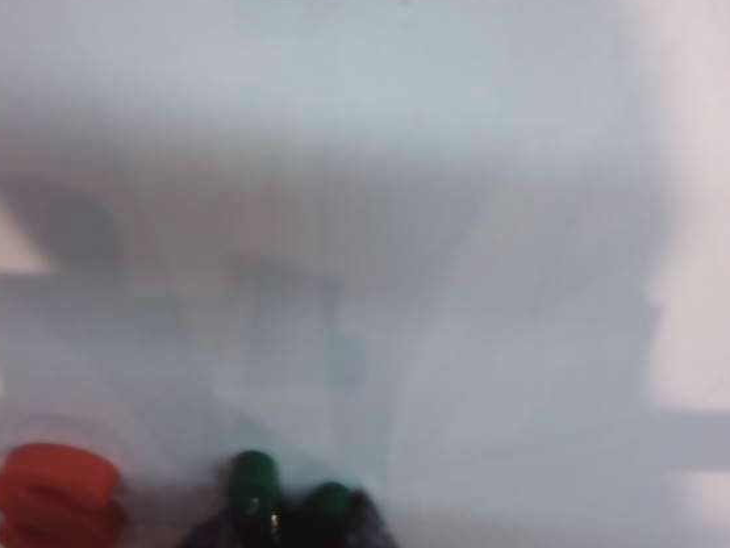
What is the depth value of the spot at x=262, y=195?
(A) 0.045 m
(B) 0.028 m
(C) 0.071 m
(C) 0.071 m
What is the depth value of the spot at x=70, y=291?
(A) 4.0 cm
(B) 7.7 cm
(B) 7.7 cm
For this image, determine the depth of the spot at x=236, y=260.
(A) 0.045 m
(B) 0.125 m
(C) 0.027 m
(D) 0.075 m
(D) 0.075 m
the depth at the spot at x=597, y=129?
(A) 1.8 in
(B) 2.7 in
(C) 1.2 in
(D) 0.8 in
(B) 2.7 in
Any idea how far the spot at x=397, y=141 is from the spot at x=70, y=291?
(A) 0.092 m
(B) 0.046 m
(B) 0.046 m
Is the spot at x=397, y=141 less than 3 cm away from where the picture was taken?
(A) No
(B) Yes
(A) No
